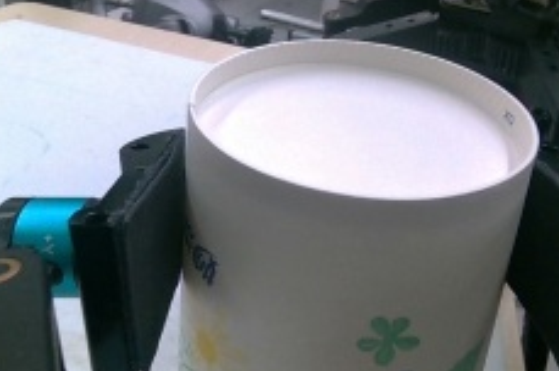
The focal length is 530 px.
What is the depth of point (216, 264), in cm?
8.8
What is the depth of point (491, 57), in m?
0.21
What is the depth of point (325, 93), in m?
0.10
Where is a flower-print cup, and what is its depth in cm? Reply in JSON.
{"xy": [360, 147], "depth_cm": 8.8}
